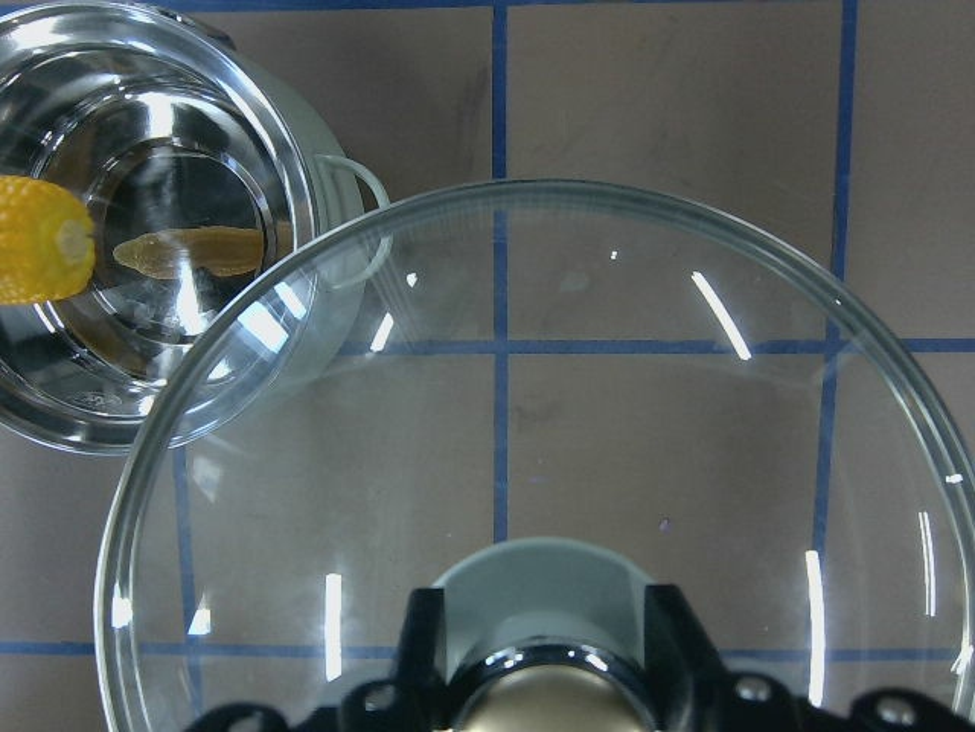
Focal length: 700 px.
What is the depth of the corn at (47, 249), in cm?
32.9
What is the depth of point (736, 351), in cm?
50.0
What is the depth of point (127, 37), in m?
0.367
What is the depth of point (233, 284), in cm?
46.6
